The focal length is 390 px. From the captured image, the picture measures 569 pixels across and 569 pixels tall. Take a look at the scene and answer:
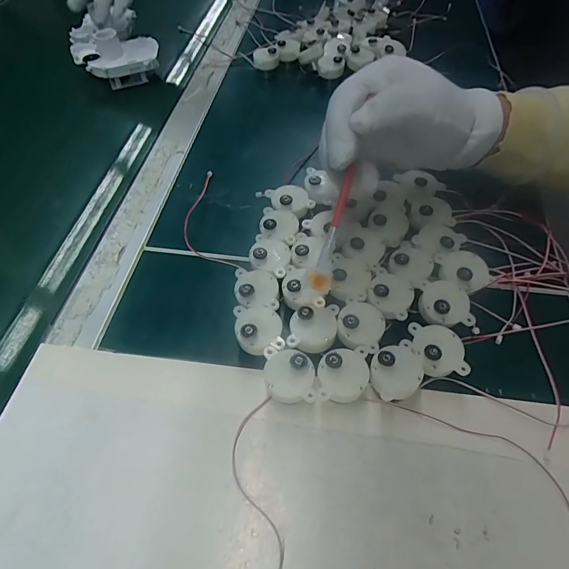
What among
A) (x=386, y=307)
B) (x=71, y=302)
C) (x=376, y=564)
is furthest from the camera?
(x=71, y=302)

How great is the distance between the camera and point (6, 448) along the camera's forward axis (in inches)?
9.51

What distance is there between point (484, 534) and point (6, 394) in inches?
12.30

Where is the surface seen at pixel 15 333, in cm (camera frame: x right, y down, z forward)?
(-20.4, 3.8, 29.5)

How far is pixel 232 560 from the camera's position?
20.7 cm

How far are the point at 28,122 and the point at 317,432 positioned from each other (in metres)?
1.799

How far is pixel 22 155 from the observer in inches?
61.10

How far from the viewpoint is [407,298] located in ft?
0.911

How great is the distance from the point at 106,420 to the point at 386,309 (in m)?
0.203

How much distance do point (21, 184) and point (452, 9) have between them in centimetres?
161.5

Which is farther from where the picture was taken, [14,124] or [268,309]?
[14,124]

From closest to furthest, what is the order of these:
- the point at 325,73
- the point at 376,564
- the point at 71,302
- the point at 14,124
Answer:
the point at 376,564 < the point at 71,302 < the point at 325,73 < the point at 14,124

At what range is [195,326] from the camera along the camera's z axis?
0.296m

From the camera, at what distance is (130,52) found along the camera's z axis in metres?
0.487

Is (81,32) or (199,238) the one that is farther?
(81,32)

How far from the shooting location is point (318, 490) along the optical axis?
22.8cm

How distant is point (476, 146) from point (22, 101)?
1774 millimetres

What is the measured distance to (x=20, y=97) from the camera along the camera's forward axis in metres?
1.496

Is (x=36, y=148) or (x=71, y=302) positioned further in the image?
(x=36, y=148)

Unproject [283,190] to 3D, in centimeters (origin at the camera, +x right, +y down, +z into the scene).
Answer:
(-0.1, -8.2, 34.1)

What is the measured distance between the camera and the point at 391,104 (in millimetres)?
229

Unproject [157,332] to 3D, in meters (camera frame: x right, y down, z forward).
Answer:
(-0.096, 0.036, 0.293)
